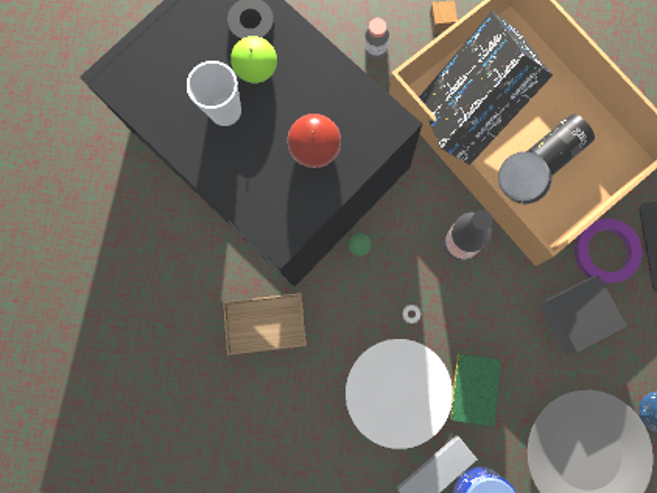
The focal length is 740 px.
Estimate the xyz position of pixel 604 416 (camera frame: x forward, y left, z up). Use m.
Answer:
(1.225, -0.463, -0.284)

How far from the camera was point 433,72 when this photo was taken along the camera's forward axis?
4.373 feet

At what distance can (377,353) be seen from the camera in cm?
125.0

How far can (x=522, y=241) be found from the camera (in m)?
1.243

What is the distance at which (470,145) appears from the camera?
3.799ft

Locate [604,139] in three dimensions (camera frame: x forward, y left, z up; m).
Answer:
(1.303, -0.499, 0.194)

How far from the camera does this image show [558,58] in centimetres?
132.9

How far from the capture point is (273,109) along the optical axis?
1.075 metres

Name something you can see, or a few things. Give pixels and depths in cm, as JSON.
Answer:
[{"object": "bottle", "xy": [467, 235], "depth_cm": 111.4}]

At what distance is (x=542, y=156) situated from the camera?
1.239 meters

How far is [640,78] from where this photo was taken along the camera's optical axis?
1.321 metres

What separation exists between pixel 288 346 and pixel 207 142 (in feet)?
1.273
